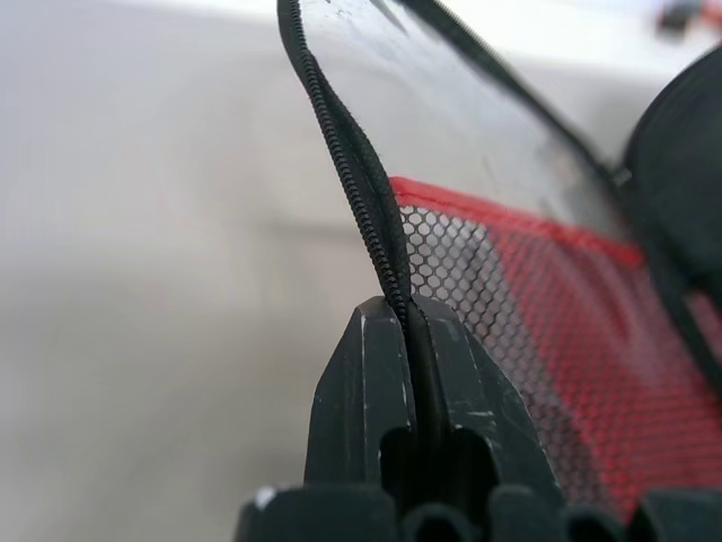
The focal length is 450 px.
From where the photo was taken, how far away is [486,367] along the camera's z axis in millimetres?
71

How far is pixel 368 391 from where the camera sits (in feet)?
0.211

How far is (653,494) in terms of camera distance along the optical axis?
0.165 feet

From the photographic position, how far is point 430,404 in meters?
0.066

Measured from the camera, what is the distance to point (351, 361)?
0.230ft

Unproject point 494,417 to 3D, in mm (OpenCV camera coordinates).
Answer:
(19, 20, 63)

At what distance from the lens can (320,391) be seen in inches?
2.69

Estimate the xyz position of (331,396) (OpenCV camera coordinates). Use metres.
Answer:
(-0.004, 0.019, 0.067)

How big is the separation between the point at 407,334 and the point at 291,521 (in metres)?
0.039

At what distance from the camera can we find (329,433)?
0.062 metres

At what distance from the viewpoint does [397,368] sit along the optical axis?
0.223 ft

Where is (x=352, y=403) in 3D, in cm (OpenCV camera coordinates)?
(-0.1, 1.9, 6.4)

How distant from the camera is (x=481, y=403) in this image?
0.064 meters
